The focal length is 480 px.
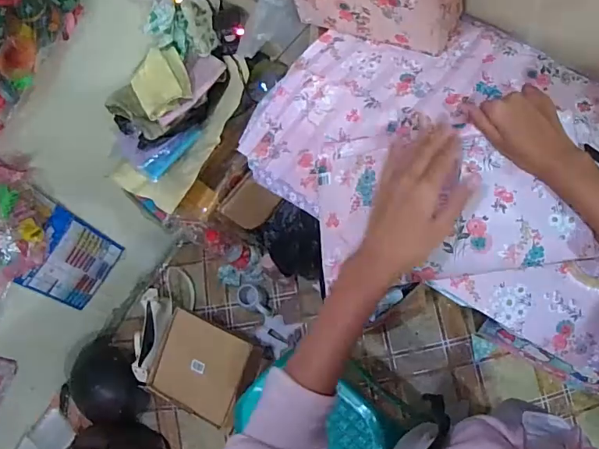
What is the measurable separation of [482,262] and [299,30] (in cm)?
44.0

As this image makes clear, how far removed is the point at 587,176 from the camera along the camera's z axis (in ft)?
1.290

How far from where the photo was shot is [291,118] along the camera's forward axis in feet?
1.913

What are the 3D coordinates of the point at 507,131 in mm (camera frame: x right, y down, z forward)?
(203, -91, 432)

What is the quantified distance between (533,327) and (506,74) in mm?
307

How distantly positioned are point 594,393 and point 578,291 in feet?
3.488

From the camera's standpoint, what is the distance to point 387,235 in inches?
16.10

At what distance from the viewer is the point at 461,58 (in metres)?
0.552

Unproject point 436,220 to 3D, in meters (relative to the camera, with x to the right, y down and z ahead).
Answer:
(0.121, -0.003, 0.411)

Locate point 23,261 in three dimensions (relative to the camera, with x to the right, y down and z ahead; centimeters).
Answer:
(-67.3, 10.3, 101.3)

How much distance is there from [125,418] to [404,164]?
1288 mm

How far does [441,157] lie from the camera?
436 millimetres

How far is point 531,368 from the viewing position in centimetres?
126.6

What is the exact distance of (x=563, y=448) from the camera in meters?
0.387

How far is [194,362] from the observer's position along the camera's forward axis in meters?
1.340

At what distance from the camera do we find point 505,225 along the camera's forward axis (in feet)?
1.469
